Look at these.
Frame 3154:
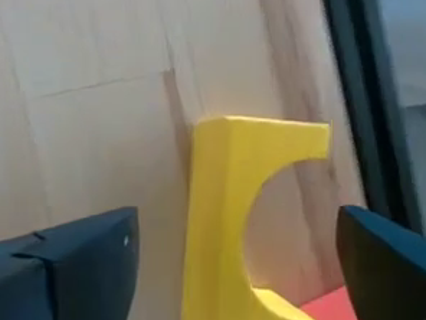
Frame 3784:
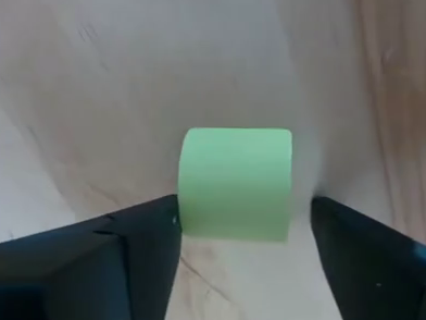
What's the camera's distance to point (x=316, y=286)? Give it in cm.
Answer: 11.5
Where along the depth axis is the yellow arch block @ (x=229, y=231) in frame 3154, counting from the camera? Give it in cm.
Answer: 11.6
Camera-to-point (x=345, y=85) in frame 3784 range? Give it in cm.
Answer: 8.3
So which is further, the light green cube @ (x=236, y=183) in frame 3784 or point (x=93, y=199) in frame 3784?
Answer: point (x=93, y=199) in frame 3784
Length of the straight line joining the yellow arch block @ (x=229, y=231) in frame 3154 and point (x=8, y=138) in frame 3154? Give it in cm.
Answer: 6.4
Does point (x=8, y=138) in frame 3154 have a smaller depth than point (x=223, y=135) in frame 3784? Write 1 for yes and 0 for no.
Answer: 0
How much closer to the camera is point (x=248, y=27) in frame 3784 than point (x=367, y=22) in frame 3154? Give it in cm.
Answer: 7.6
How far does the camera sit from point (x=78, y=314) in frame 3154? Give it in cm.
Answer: 6.8
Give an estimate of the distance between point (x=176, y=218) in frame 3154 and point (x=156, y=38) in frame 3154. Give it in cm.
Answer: 5.3
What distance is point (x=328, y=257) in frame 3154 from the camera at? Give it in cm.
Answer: 15.6
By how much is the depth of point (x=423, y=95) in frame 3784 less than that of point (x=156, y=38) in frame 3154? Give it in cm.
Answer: 5.5
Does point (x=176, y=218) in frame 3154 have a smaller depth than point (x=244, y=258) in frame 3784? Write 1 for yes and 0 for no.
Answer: 0
